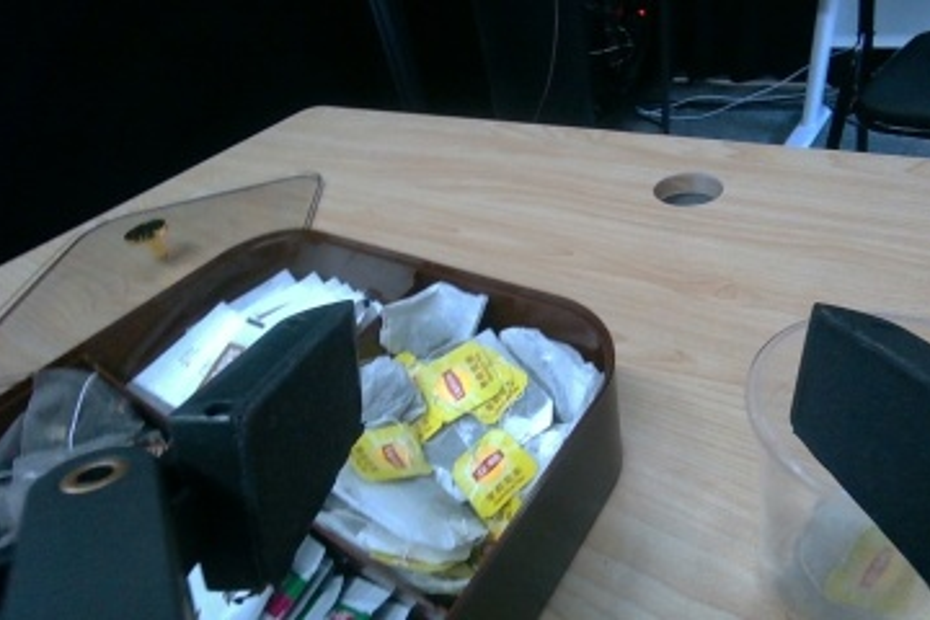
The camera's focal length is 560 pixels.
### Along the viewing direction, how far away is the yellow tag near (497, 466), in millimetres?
217 millimetres

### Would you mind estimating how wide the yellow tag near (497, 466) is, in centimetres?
2.6 centimetres

